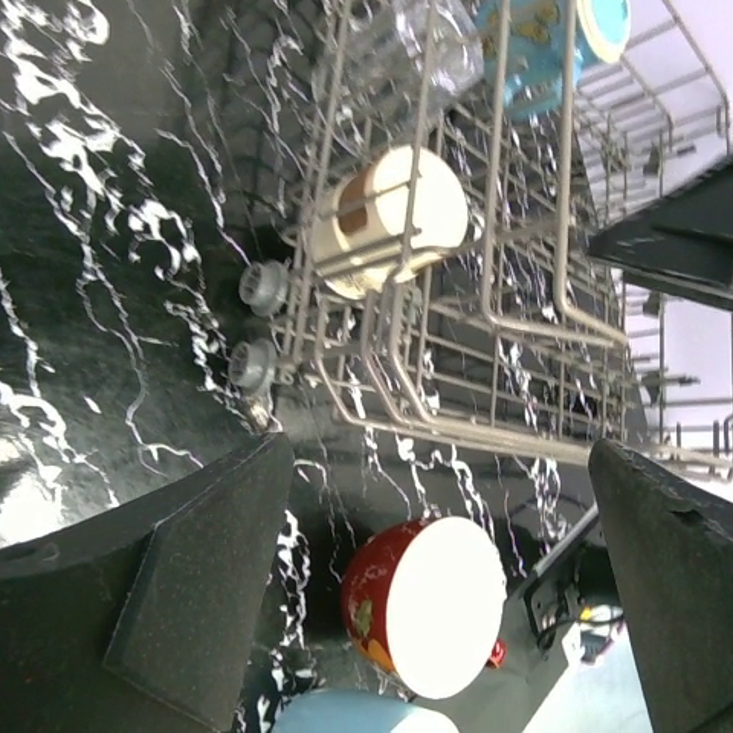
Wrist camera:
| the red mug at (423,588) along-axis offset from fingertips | 2.2 inches |
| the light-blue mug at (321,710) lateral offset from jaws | 2.9 inches left |
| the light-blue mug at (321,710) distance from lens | 14.0 inches |
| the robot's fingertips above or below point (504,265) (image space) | below |
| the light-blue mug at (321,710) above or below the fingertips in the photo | below |
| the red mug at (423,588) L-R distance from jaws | 0.5 inches left |
